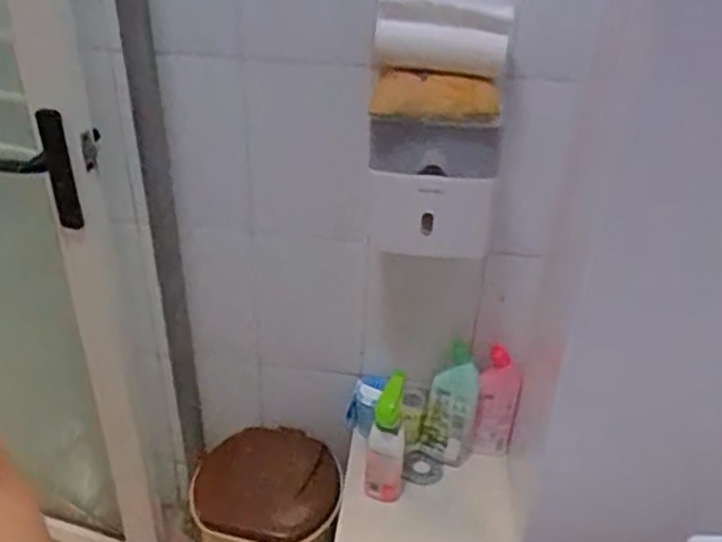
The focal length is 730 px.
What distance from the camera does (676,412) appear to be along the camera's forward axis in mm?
1162

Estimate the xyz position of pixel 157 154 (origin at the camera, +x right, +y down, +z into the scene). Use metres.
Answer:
(-0.306, -0.175, 1.103)

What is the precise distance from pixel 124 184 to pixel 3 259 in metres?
0.208

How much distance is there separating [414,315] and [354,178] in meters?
0.269

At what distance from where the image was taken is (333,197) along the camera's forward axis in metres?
1.127

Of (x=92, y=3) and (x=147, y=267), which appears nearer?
(x=92, y=3)

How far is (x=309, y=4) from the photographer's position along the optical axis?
106.9cm

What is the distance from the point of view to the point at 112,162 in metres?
1.132

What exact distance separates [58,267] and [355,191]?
1.497ft

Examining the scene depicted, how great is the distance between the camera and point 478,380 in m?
1.265

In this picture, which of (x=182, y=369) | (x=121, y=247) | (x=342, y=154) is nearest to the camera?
(x=342, y=154)

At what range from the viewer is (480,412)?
131.3cm

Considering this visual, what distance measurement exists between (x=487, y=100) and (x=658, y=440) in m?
0.652

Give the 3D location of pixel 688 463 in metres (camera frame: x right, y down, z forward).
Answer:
(0.523, 0.308, 1.166)

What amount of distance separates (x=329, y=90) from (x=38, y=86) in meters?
0.386

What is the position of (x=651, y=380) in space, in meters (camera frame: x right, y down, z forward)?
(0.468, 0.177, 1.177)

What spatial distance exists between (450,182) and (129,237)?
1.772ft

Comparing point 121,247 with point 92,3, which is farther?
point 121,247

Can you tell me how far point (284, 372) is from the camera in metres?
1.353

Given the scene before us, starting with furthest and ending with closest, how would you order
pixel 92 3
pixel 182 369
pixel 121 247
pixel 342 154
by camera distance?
pixel 182 369 → pixel 121 247 → pixel 342 154 → pixel 92 3

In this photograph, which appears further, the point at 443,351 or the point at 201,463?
the point at 201,463

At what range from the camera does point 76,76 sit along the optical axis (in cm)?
96.2

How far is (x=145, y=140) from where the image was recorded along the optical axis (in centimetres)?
109.4
